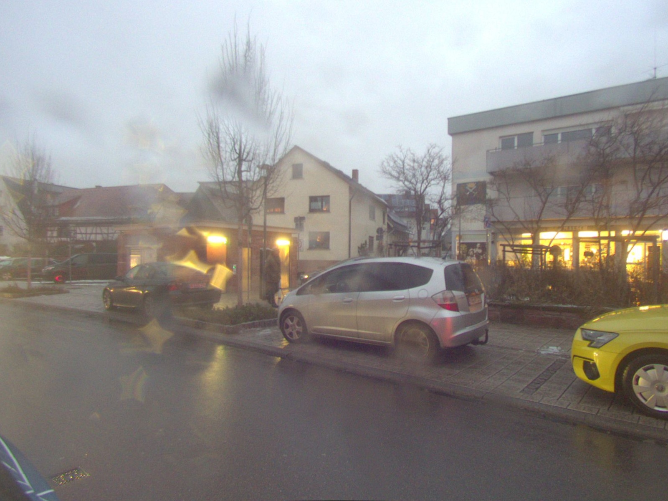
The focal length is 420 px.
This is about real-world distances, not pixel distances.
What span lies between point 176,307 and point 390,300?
6.49 meters

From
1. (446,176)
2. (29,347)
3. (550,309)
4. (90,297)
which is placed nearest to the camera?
(29,347)

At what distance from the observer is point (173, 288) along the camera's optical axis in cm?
1045

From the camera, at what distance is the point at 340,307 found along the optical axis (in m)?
6.71

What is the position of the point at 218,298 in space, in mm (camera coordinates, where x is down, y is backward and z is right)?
(1220, -11035, -3042)

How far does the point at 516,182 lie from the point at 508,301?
57.5 feet

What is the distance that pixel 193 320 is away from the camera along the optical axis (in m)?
9.46

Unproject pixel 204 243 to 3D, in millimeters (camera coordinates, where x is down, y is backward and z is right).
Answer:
(-278, -17063, -5241)

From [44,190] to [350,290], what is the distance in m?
18.4

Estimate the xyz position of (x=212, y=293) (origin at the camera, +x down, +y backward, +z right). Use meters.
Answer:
(1.09, -11.01, -3.18)

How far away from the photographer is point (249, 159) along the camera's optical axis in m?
10.0

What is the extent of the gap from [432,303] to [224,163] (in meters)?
5.91

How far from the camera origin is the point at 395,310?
6.09m

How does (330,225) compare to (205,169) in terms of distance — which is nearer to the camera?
(205,169)

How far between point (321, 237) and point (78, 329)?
84.9 ft

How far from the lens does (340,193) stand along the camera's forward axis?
3061 cm

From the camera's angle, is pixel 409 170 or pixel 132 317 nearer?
pixel 132 317

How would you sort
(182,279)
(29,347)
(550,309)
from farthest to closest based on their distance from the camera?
(182,279) → (550,309) → (29,347)

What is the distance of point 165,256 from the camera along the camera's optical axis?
18297 millimetres

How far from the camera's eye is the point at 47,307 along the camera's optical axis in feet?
47.6

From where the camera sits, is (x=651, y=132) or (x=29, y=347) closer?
(x=29, y=347)

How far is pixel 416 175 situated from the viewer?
37.0 feet

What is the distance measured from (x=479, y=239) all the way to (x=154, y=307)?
20.5 m
